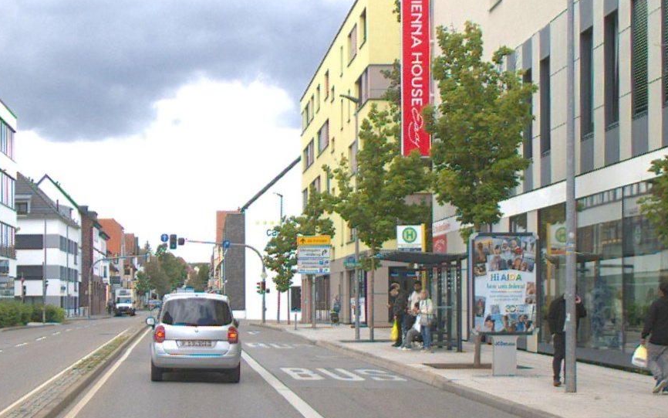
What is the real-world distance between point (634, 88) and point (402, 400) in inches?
355

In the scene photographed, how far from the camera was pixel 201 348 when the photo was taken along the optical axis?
71.0ft

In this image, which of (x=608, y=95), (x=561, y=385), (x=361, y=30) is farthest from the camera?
(x=361, y=30)

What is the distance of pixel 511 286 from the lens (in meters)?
23.6

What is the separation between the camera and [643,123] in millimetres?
24594

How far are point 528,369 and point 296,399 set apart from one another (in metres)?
7.23

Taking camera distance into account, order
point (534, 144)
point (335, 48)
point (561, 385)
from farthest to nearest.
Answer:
point (335, 48)
point (534, 144)
point (561, 385)

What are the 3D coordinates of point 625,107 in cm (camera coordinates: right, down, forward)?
(576, -190, 2555)

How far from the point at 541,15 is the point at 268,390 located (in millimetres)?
14607

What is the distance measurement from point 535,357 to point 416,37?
18194mm

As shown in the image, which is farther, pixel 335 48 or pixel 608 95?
pixel 335 48

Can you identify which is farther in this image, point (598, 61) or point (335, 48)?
point (335, 48)

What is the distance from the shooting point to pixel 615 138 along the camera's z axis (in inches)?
1024

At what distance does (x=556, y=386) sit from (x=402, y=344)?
13210 millimetres

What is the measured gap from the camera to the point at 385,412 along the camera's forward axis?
17.2 m

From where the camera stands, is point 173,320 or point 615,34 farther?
point 615,34

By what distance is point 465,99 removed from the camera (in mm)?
26248

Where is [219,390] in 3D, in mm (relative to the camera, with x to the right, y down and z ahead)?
(-1874, 2838, 20303)

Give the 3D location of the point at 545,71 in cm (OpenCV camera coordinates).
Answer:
(517, -320, 3145)

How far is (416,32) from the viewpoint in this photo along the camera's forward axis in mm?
44601

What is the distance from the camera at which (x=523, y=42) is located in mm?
33128

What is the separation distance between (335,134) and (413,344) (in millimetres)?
39970

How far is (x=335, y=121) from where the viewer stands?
2888 inches
